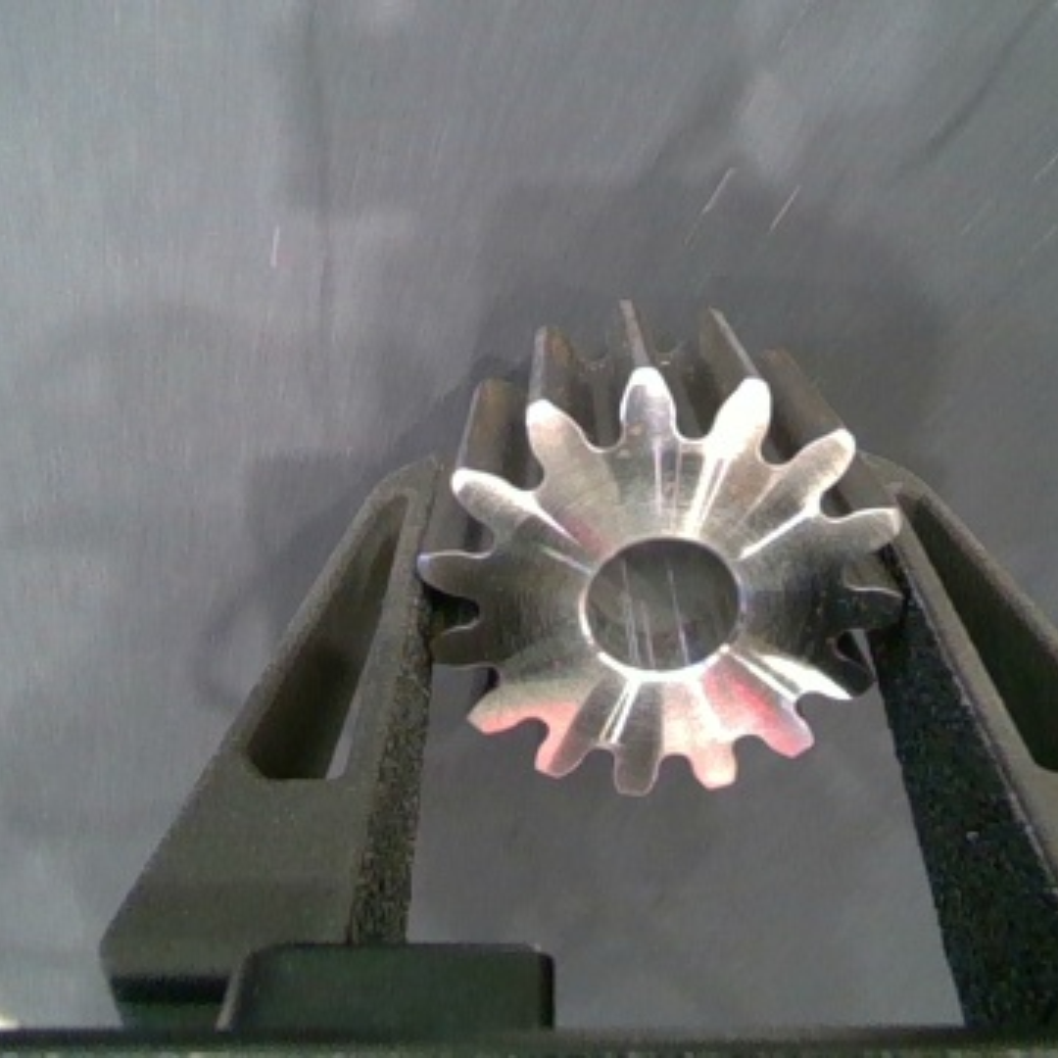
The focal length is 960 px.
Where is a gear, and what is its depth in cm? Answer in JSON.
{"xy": [662, 592], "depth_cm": 10.1}
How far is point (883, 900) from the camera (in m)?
0.185
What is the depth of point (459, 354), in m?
0.140
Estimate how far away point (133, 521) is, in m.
0.152
